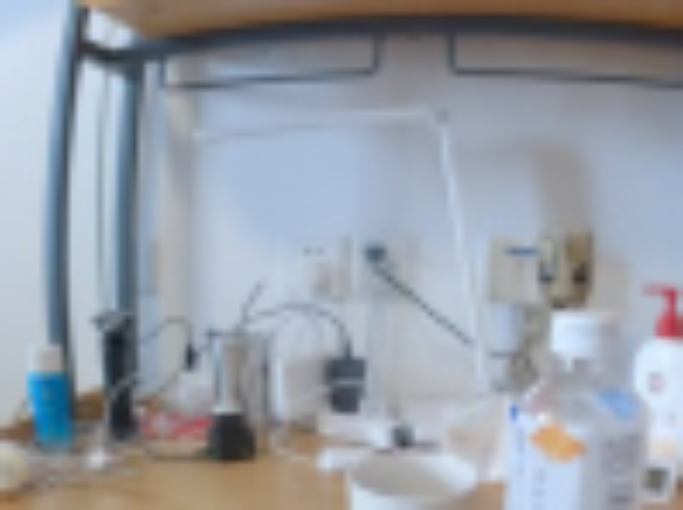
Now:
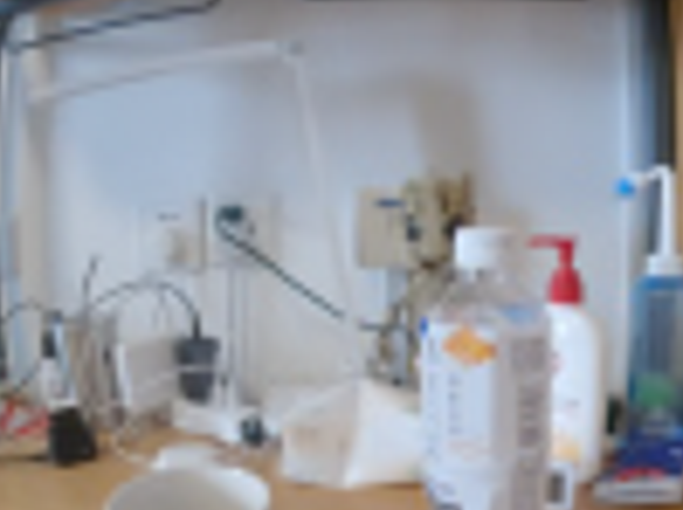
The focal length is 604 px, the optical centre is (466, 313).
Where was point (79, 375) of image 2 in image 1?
[238, 385]
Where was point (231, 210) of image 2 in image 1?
[375, 248]
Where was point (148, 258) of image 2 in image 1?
[293, 286]
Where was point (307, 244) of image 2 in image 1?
[441, 281]
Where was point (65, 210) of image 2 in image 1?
[212, 238]
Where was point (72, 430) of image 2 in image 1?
[235, 433]
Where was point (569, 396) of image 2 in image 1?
[669, 411]
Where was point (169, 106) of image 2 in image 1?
[317, 155]
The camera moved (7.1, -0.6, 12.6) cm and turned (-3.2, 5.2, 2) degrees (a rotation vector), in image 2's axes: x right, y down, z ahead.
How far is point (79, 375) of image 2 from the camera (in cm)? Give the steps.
Same point in image 1: (238, 385)
Lens distortion: too large to triangulate
Depth ≈ 52.3 cm
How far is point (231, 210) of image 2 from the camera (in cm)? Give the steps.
Same point in image 1: (375, 248)
Lens distortion: too large to triangulate
Depth ≈ 62.7 cm
